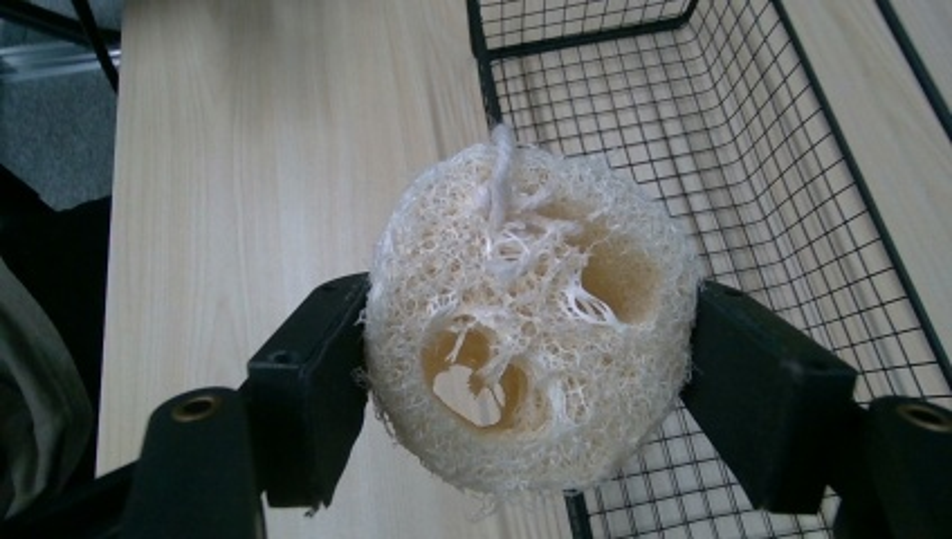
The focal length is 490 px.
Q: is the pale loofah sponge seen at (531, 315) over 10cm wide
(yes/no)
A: no
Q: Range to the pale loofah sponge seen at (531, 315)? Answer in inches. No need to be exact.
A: 3
